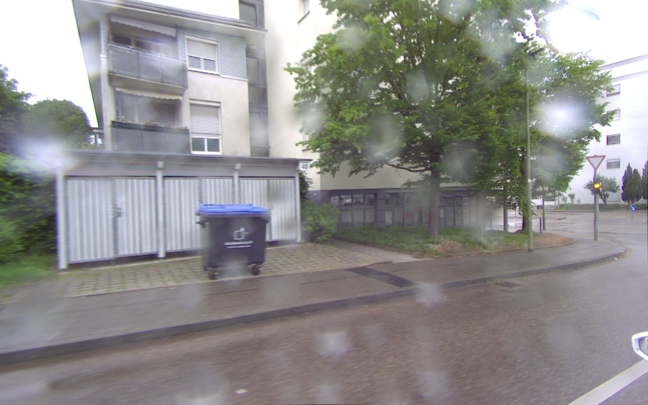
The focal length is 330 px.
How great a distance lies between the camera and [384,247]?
10235mm

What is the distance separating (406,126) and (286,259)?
14.5 feet

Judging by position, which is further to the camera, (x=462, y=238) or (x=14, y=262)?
(x=462, y=238)

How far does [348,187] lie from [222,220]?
9.14m

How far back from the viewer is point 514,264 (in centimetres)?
789

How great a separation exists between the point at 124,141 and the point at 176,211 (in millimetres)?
6551

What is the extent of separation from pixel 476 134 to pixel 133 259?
32.8ft

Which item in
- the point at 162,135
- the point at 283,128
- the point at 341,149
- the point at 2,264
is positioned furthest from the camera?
the point at 283,128

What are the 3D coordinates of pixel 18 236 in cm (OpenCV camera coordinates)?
(-722, 72, 779)

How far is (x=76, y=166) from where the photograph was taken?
21.6ft

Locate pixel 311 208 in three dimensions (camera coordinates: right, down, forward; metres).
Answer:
(-0.44, 0.09, 9.75)

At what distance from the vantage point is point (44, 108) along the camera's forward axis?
26091 mm

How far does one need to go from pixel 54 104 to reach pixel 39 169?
81.1 feet

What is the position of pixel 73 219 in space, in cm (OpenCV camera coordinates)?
(-501, 27, 657)

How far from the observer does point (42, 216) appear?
26.2 ft

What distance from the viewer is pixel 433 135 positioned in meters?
8.84

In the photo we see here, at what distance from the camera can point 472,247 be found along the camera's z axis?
9859 millimetres

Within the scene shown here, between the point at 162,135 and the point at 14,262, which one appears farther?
the point at 162,135

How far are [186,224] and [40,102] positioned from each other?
28958mm

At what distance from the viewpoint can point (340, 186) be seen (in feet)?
47.0

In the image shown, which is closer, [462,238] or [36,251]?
[36,251]

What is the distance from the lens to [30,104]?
25.7m

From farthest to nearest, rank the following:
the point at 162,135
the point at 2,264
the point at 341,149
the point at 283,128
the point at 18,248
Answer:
1. the point at 283,128
2. the point at 162,135
3. the point at 341,149
4. the point at 18,248
5. the point at 2,264
